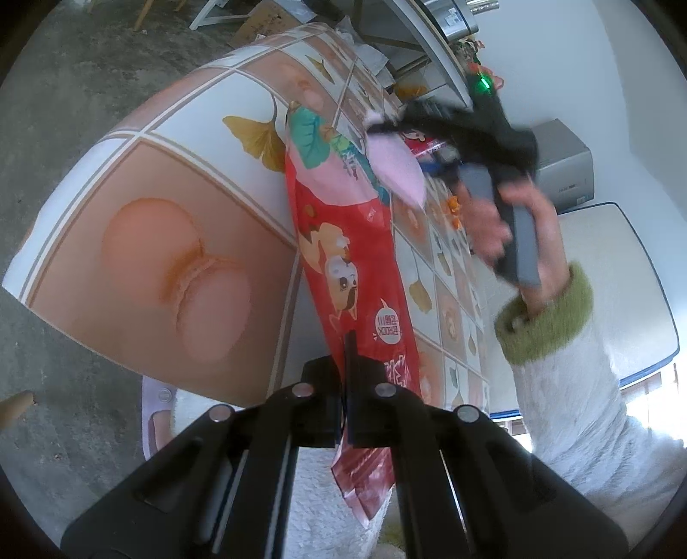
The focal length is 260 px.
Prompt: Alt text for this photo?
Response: A black gripper holds a red cartoon-printed package over a patterned surface while a hand holds another device.

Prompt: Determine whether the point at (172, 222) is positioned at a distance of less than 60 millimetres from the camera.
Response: no

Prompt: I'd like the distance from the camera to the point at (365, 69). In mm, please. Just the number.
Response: 458

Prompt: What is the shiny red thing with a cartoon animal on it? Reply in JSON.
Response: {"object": "snack bag"}

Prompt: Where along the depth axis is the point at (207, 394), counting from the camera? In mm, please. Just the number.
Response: 74

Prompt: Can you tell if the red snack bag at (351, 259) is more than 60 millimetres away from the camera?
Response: yes

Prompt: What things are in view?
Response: In view are a red package, a patterned table covering, black gripper jaws, a hand holding a dark device, a pink item and a grey floor.

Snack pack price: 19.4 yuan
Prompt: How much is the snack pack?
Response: 19.4 yuan

